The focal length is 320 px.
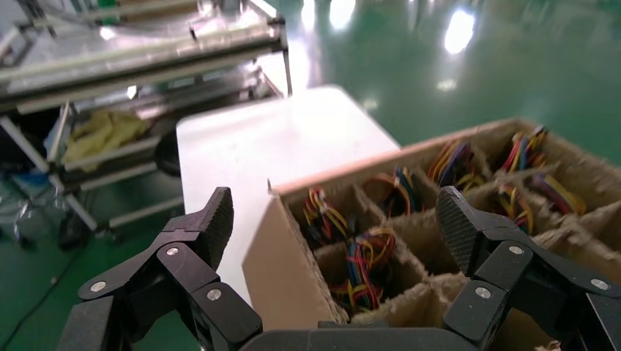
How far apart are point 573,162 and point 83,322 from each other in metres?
0.523

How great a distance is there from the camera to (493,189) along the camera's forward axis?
398mm

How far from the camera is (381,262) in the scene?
1.146 feet

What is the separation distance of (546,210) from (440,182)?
12.3cm

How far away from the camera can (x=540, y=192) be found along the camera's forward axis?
0.387 metres

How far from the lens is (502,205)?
393 mm

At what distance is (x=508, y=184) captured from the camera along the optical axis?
39.7cm

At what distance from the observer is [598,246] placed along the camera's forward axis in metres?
0.331

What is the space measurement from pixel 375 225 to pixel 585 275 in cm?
29.2

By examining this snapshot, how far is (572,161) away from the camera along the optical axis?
0.413 meters

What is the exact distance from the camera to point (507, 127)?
468 mm

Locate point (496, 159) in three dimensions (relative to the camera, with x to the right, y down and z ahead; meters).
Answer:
(0.281, -0.030, 0.484)

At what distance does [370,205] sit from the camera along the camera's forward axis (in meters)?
0.392

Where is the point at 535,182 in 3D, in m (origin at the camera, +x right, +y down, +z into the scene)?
(0.275, 0.004, 0.390)

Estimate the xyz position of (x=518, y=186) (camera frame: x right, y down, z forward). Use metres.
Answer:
(0.255, 0.010, 0.391)
